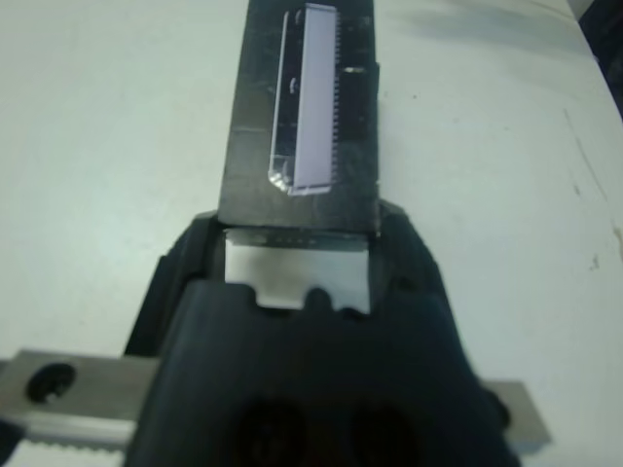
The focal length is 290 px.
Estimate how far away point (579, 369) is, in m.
0.13
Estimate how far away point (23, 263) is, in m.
0.13
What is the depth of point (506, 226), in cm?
16.0
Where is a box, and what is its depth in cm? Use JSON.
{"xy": [299, 187], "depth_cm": 9.4}
